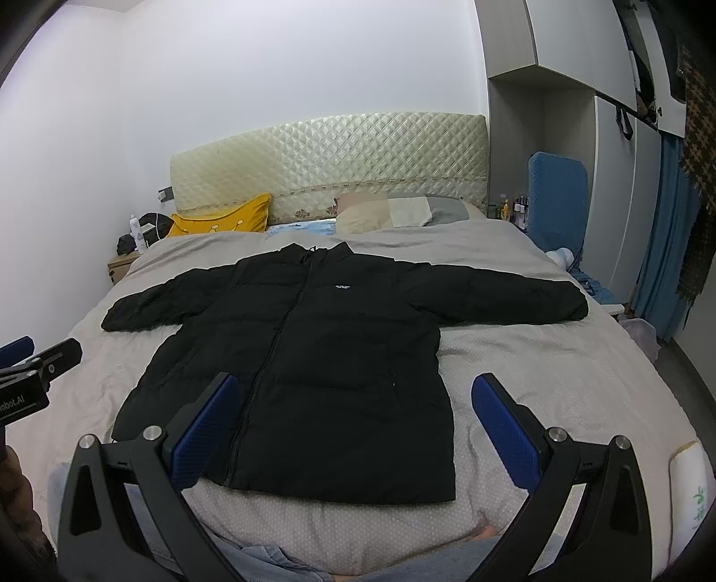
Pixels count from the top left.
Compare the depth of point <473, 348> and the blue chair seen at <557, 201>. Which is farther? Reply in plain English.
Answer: Of point <473, 348> and the blue chair seen at <557, 201>, the one sitting further away is the blue chair seen at <557, 201>.
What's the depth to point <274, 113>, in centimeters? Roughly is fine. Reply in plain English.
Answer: The camera is separated from point <274, 113> by 116 centimeters.
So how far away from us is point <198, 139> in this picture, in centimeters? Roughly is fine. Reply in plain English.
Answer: The camera is separated from point <198, 139> by 120 centimeters.
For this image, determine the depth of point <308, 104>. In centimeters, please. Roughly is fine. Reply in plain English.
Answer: From the viewpoint of this photo, point <308, 104> is 114 centimeters away.
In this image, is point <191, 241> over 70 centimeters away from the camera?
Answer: yes
